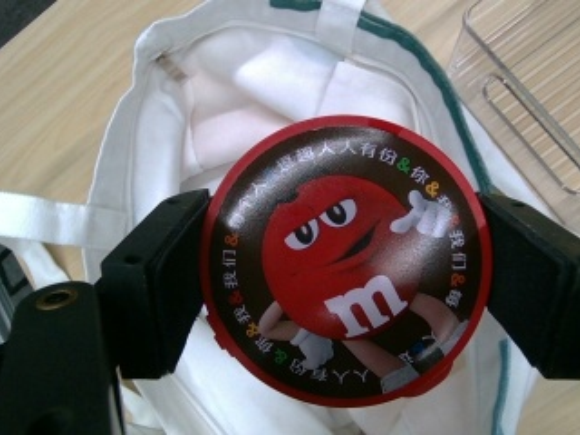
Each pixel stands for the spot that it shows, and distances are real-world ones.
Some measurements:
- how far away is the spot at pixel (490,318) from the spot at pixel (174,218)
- 15.7 centimetres
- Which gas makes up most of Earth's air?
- Nitrogen
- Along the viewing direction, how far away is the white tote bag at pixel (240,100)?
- 28.9 centimetres
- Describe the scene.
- A black gripper holds a round red and dark brown candy container with a red cartoon character on it, above an open white fabric bag with green trim. The bag lies on a light wood-grain surface, and a clear plastic container sits at the upper right.
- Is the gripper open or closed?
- Closed around an object
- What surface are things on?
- Things are resting on a light wood-grain surface.
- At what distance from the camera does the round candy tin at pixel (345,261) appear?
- 8.8 centimetres
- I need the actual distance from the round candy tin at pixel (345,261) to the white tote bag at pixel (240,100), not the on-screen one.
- 22.8 centimetres
